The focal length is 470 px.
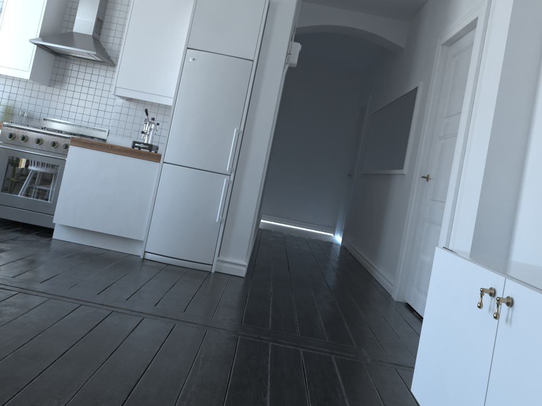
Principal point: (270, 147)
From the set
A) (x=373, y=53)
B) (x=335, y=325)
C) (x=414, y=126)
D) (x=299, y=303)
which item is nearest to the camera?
(x=335, y=325)

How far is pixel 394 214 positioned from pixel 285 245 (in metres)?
1.84

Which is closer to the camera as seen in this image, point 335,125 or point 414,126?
point 414,126

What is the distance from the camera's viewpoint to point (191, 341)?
233cm

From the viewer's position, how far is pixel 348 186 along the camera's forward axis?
27.5ft

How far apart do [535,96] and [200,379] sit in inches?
86.3

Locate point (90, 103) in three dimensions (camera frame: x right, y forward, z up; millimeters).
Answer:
(-1860, 4796, 455)

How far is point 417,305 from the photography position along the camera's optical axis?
12.5 feet

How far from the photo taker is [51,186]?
410 centimetres

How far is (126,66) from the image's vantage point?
428 centimetres

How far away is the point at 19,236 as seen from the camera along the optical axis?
3.82 metres

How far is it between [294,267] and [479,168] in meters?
2.62

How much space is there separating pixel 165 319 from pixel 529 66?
2413mm

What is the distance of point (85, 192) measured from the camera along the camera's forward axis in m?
3.91

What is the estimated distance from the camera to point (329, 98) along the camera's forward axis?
885cm

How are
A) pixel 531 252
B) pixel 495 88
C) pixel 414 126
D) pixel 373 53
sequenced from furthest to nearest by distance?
pixel 373 53, pixel 414 126, pixel 495 88, pixel 531 252

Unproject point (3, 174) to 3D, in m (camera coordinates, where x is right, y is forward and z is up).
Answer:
(-2.36, 4.10, -0.24)

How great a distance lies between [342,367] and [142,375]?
40.5 inches

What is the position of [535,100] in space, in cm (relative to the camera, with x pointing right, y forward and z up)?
(142, 249, 25)

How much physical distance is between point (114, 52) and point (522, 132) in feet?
12.7

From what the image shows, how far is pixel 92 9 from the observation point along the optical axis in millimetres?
4652

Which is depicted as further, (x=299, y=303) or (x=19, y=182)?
(x=19, y=182)

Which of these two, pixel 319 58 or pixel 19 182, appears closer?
pixel 19 182
